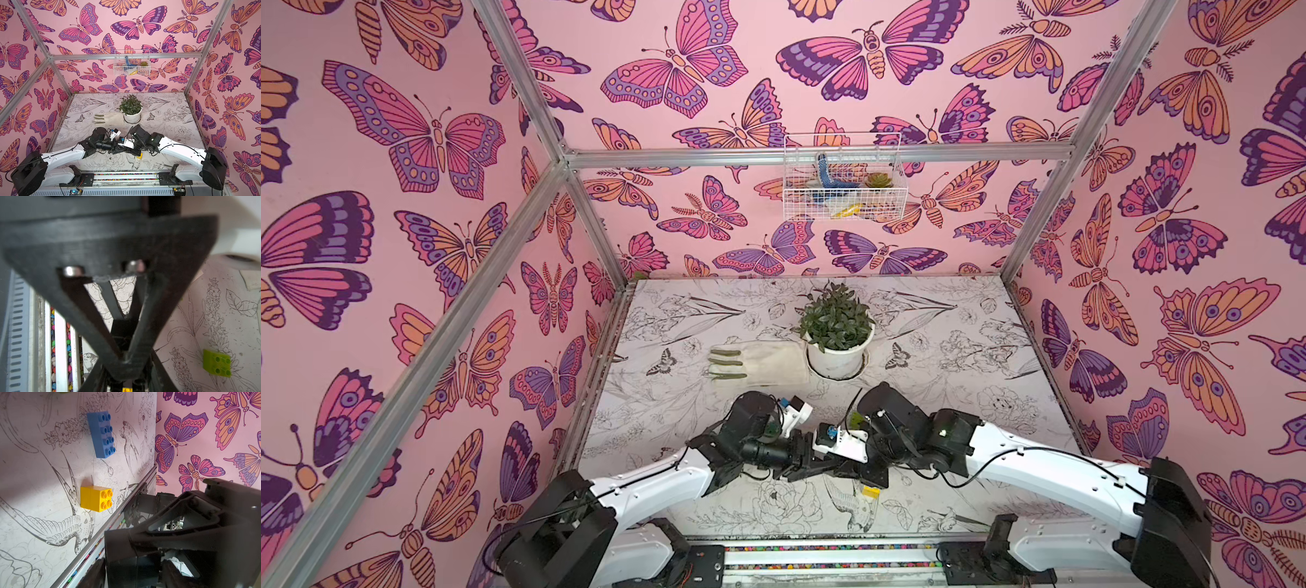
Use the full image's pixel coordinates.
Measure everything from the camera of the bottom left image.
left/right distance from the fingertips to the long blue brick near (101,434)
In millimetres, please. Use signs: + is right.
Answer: -53
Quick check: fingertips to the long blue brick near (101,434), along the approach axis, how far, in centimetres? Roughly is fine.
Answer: 15
